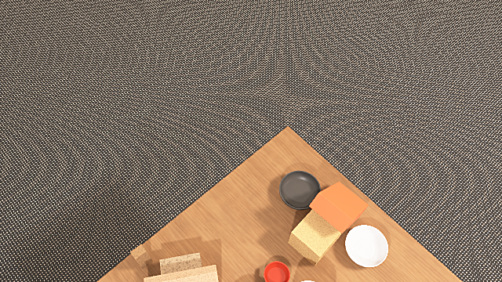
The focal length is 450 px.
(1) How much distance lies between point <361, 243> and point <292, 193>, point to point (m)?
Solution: 0.189 m.
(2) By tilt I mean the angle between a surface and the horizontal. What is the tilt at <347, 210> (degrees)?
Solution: 46°.
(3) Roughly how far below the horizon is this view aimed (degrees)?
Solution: 61°.
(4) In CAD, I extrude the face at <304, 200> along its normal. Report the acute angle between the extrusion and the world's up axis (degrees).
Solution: 0°.
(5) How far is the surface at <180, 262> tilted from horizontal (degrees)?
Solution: 0°.
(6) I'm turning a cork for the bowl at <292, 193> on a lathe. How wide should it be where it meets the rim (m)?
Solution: 0.092 m.
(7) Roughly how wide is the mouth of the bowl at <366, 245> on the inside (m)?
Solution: 0.089 m.
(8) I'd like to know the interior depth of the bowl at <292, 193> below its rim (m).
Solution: 0.020 m.
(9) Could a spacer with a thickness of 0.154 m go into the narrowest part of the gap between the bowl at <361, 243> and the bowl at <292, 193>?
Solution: No.
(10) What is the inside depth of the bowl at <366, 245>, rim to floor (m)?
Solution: 0.023 m.
